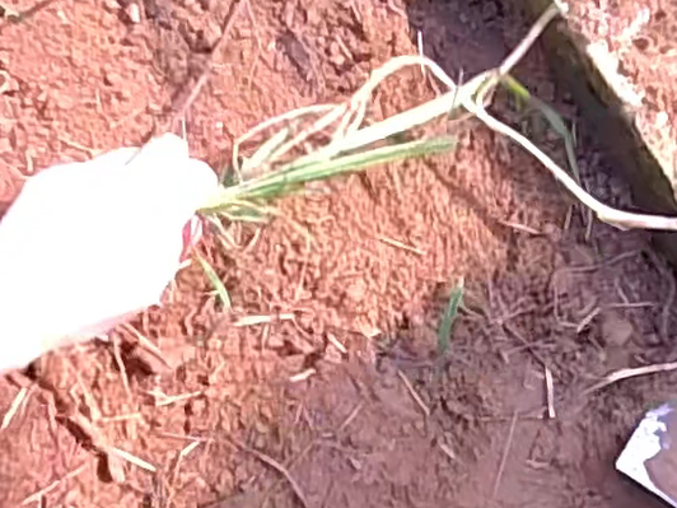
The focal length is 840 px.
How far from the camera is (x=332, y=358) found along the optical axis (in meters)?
0.490

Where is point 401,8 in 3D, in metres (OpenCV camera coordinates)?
(0.038, -0.148, 0.502)

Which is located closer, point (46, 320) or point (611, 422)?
point (46, 320)

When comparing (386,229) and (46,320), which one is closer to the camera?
(46,320)

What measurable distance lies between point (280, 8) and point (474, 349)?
228mm

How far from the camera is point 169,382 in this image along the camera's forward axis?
1.585ft

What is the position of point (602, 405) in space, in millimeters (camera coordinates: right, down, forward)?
(158, 91, 492)

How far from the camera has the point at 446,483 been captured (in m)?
0.494

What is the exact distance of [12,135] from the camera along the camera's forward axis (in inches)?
18.53

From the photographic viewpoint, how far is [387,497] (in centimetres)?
49.8

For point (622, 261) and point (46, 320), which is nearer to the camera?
point (46, 320)

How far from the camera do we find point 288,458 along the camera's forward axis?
48.9 cm

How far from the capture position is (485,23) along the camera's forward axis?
510 mm

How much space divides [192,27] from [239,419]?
0.225 m

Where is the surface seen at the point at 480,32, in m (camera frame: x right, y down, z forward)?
(0.087, -0.136, 0.508)

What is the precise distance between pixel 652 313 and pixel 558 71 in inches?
6.14

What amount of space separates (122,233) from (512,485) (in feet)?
0.888

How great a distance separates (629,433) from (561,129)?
184 mm

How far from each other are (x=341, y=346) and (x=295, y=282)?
47mm

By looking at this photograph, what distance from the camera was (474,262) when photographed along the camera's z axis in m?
0.501

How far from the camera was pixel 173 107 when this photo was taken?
1.586 feet
